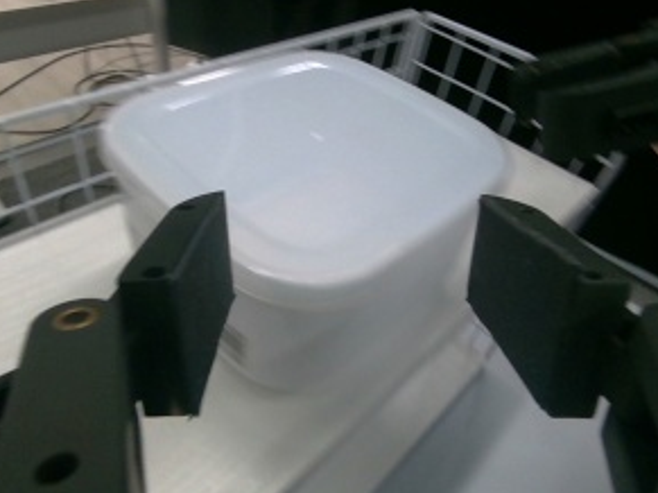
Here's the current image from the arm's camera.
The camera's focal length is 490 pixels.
Of the two, pixel (21, 136) and pixel (433, 329), the farther is pixel (21, 136).
The camera sees pixel (507, 403) at a depth of 0.41 m.
Measured from the camera, pixel (150, 319) is 0.08 m away.
